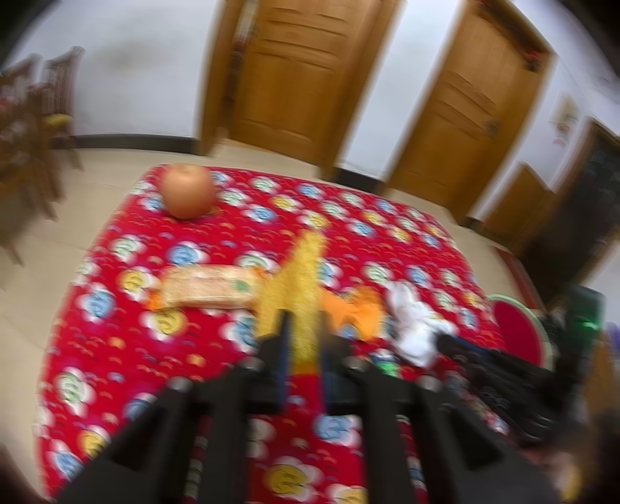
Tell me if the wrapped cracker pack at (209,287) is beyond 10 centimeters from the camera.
Yes
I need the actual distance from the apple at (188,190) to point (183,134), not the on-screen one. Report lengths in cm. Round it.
148 centimeters
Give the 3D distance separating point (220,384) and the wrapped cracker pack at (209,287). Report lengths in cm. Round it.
14 centimeters
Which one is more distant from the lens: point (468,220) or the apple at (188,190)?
Point (468,220)
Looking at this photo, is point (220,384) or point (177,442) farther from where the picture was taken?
Point (220,384)
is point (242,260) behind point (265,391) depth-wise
Yes
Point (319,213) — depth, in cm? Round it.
33 centimeters
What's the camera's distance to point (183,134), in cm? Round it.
130 centimeters
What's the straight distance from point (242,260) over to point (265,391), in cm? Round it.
19 centimeters
